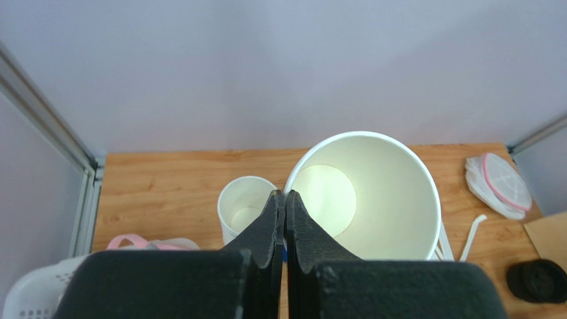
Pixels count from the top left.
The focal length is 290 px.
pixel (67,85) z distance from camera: 45.5 centimeters
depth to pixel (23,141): 46.0 centimeters
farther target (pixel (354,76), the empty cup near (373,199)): pixel (354,76)
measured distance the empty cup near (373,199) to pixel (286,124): 45.6 centimeters
